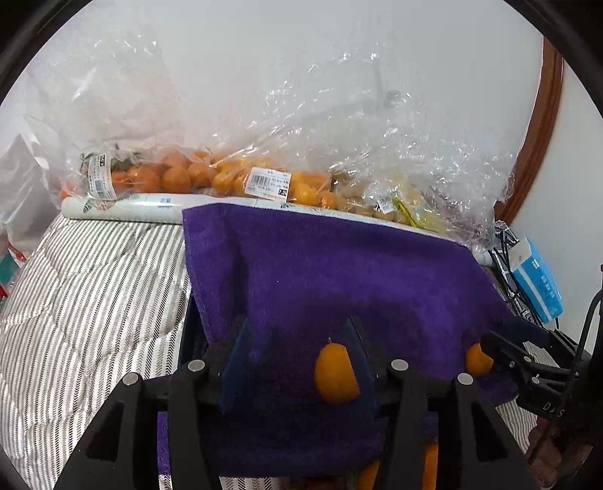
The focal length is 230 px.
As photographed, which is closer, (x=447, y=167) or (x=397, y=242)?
(x=397, y=242)

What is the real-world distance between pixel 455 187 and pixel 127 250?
0.445m

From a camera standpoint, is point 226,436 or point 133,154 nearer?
point 226,436

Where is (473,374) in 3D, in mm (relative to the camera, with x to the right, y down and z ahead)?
(168, 107, 153)

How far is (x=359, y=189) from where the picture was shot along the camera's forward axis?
28.7 centimetres

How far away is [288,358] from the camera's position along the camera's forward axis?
15.2 cm

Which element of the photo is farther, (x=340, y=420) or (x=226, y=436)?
(x=340, y=420)

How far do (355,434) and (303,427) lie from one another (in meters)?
0.036

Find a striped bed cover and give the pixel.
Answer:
[94,283]

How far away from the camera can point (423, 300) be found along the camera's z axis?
0.722 ft

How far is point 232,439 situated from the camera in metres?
0.101

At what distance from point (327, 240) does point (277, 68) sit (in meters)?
0.227

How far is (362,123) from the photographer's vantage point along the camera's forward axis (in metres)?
0.277

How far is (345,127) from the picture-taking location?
0.275m

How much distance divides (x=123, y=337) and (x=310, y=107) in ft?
1.044

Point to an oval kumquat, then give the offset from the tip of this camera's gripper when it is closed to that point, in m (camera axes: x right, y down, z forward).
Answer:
[335,375], offset (0.023, 0.033, -0.006)

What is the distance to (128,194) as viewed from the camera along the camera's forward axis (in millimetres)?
201

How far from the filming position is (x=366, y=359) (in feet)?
0.272

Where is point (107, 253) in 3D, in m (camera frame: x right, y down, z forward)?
(-0.195, -0.008, 0.180)

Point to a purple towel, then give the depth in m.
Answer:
(339, 271), 0.222 m
